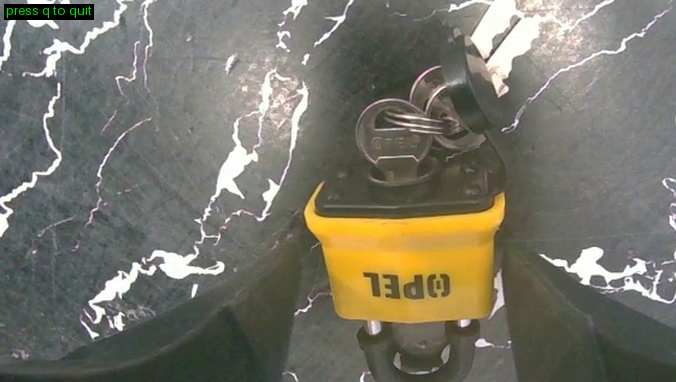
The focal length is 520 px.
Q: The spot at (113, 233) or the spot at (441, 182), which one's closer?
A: spot at (441, 182)
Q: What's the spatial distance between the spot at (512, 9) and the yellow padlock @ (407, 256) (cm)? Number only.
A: 6.9
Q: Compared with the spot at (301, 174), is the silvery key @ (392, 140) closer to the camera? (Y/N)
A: Y
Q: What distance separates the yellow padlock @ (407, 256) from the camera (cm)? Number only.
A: 12.8
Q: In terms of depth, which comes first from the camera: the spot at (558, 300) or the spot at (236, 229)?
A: spot at (558, 300)
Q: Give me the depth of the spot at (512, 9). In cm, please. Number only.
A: 12.9
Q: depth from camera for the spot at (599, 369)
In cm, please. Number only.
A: 7.3
